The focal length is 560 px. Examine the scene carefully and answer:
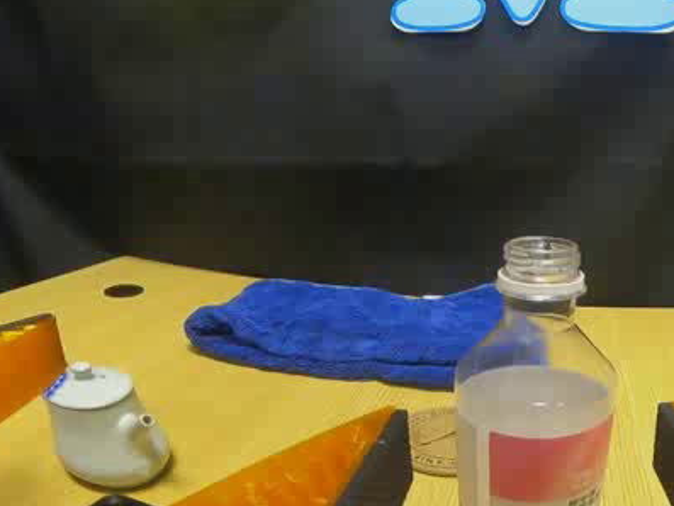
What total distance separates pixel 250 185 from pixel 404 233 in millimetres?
226

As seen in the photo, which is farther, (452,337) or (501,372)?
(452,337)

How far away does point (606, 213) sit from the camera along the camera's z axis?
0.528m

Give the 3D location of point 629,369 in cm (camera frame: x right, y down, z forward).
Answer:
(23.4, 11.9, 39.4)

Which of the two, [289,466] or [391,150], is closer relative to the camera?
[289,466]

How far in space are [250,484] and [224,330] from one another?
0.386 m

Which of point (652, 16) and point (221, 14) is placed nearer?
point (652, 16)

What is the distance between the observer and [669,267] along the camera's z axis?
0.511 metres

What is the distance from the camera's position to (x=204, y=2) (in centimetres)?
68.8

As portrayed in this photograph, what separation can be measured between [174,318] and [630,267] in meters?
0.510

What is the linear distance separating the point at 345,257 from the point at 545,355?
53.5 centimetres

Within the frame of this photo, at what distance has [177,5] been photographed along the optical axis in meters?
0.711

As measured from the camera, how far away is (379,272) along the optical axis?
661 mm

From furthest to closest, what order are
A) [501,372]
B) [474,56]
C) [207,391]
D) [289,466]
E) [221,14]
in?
[221,14], [474,56], [207,391], [501,372], [289,466]

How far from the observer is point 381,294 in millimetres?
492

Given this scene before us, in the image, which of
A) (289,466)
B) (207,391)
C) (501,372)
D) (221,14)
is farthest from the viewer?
(221,14)

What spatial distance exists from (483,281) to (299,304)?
22.4cm

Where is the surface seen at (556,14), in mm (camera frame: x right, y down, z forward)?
(227, -299, 500)

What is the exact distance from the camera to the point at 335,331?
1.518ft

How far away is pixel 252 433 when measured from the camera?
353 millimetres

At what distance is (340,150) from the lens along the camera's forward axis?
25.38 inches

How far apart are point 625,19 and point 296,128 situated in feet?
1.383

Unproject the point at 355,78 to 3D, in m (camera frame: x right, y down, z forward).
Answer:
(0.014, -0.232, 0.616)
